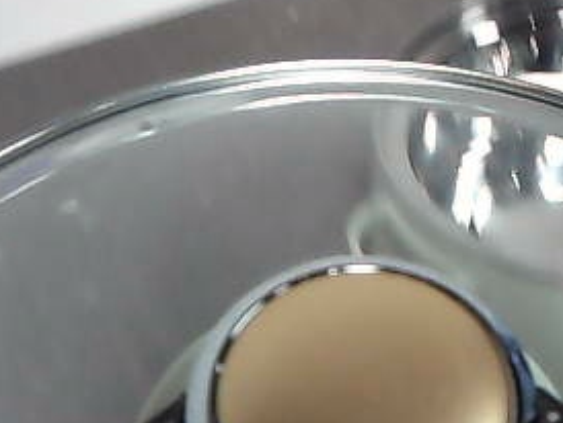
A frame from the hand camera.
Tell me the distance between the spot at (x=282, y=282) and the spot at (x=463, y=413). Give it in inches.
1.2 inches
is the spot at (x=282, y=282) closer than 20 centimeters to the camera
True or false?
true
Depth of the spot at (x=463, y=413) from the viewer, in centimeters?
10.6 centimeters
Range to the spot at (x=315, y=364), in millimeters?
112 millimeters
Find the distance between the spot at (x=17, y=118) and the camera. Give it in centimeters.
74.9 centimeters
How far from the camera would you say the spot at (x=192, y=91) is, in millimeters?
212 millimeters
